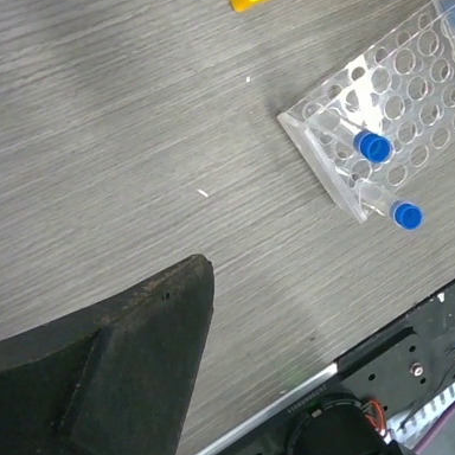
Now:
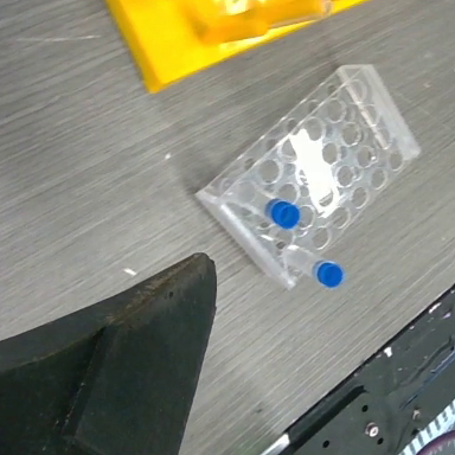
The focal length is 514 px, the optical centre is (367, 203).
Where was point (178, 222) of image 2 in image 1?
[253, 147]
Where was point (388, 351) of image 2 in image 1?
[440, 296]
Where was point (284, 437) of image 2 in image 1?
[333, 366]
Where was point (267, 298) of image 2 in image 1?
[331, 231]
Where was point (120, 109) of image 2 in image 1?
[205, 26]
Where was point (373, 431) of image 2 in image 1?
[418, 371]
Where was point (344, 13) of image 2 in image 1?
out of view
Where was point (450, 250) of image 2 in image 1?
out of view
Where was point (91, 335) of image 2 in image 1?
on the gripper
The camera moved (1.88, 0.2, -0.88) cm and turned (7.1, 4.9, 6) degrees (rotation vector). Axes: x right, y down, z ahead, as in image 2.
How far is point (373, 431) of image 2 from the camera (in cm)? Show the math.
Match in image 1: (418, 371)
Lens distortion: small
Without the rotation = (418, 371) rotated by (-7.1, -4.9, -6) degrees = (397, 439)
Disparity in x = 397 − 373 = 24 px
Pixels from centre = 397 − 367 = 30 px
Depth = (focal length × move right − pixels from centre × move ahead) ÷ disparity = (514 × 1.88 − 30 × (-0.88)) ÷ 24 = (966.32 − (-26.4)) ÷ 24 = 992.72 ÷ 24 = 41.4 cm
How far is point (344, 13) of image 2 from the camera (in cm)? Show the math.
Match in image 1: out of view, so can't triangulate
Estimated depth ≈ 34.7 cm
